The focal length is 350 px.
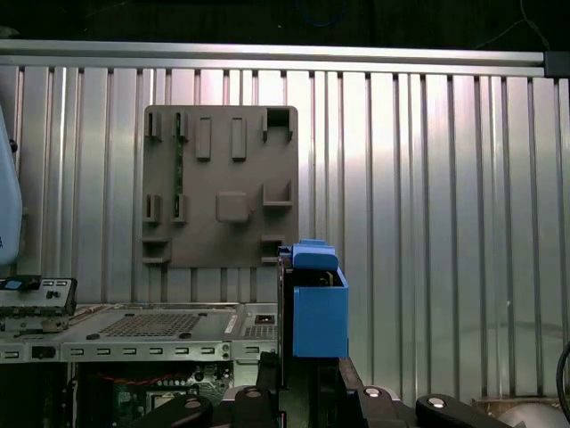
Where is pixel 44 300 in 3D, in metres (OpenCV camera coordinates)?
(-0.230, 0.078, 0.332)

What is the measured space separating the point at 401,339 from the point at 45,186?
0.522 meters

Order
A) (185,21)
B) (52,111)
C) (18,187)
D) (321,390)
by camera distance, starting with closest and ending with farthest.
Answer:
(321,390) → (18,187) → (52,111) → (185,21)

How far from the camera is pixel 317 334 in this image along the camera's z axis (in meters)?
0.124

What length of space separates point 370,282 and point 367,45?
1.137 metres

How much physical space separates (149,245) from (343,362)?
36.0 cm

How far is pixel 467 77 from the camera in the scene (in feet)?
1.647

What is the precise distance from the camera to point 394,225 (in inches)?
19.13

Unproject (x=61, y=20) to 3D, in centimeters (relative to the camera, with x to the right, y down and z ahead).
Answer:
(-82.1, -72.5, 127.5)

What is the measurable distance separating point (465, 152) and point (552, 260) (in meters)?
0.198

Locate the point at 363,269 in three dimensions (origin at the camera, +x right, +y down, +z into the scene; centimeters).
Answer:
(10.7, 7.0, 48.0)

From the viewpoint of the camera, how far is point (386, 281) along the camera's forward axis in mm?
481

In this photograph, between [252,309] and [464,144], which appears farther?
[464,144]

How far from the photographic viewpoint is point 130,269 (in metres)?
0.467

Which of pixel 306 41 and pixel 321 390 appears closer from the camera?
pixel 321 390

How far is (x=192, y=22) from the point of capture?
1295 millimetres

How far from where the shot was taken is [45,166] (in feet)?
1.537

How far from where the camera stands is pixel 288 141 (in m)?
0.477

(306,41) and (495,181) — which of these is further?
(306,41)

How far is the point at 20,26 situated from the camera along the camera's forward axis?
126.8 cm

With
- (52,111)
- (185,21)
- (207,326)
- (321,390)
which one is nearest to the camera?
(321,390)

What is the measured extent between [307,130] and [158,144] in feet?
0.664

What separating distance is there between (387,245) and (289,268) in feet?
1.234
